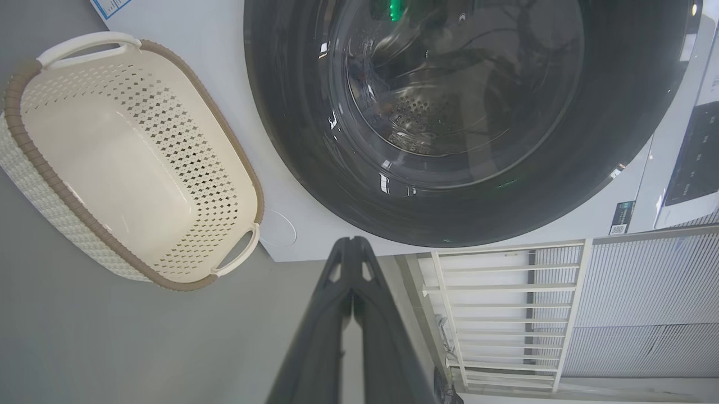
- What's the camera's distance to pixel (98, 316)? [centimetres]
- Approximately 34.1 centimetres.
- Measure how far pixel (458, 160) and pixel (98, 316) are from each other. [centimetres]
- That's roughly 53.4 centimetres.
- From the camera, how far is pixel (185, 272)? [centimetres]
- I'd say 35.4 centimetres.
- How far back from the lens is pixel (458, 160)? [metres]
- 0.404 metres or so.
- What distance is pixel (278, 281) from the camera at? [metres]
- Estimated at 0.670 metres.
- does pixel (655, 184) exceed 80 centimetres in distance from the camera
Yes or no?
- No
